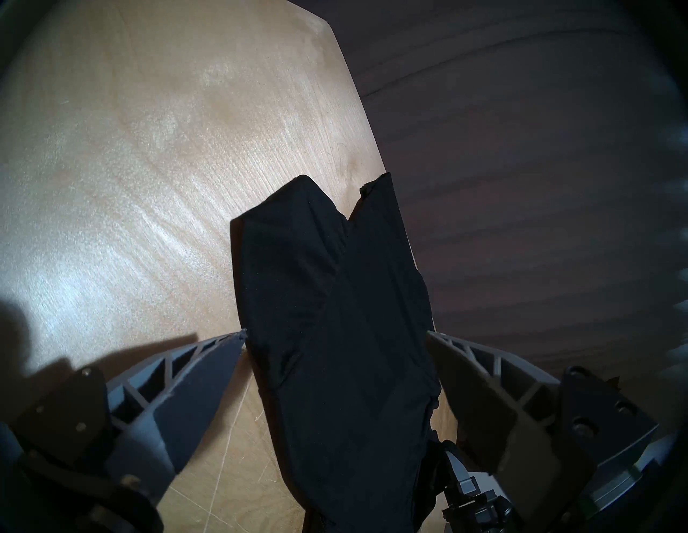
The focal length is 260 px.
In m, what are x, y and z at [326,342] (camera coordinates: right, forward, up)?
(-0.012, 0.241, -0.073)

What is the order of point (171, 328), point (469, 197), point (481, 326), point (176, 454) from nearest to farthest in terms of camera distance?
point (176, 454) → point (171, 328) → point (469, 197) → point (481, 326)

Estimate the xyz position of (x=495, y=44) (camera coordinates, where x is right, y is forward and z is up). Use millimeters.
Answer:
(520, 705, 733)

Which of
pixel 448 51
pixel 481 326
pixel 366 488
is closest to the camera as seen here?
pixel 366 488

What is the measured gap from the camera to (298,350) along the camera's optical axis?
0.663ft

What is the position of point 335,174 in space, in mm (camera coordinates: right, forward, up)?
(-5, 330, 116)

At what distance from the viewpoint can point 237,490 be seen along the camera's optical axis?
13.9cm

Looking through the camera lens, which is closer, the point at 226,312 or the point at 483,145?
the point at 226,312

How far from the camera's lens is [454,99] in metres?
0.853

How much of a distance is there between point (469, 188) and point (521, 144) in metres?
0.247

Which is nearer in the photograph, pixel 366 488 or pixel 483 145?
pixel 366 488

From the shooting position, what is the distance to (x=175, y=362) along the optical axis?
0.247 feet

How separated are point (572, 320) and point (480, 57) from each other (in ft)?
3.980

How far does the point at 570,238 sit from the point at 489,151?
19.71 inches

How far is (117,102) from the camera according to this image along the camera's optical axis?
0.114 meters

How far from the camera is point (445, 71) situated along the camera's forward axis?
808 mm

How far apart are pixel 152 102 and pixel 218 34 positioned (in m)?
0.112

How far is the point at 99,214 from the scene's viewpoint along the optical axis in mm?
105

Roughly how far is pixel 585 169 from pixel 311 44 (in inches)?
42.21

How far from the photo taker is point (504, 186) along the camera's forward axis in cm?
95.4

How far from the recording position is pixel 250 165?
0.657 ft

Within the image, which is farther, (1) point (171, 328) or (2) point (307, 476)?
(2) point (307, 476)

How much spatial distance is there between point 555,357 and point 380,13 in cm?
176.8
